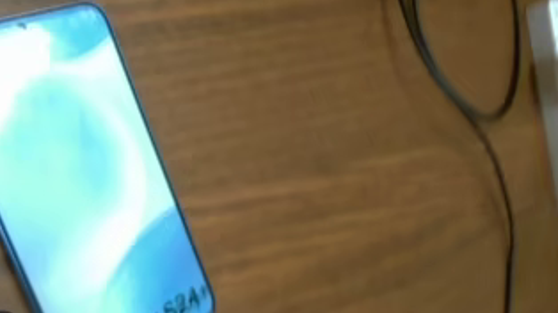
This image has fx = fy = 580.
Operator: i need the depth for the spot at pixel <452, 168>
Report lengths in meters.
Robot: 0.445 m
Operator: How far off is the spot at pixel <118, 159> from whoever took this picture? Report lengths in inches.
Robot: 10.3 in
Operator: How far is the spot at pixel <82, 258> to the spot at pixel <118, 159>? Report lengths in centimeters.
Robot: 4.5 cm
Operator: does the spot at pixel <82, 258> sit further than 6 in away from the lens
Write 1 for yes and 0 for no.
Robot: 1
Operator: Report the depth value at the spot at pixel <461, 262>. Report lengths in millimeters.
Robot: 442 mm
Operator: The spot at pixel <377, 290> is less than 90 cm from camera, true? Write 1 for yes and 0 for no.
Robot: 1
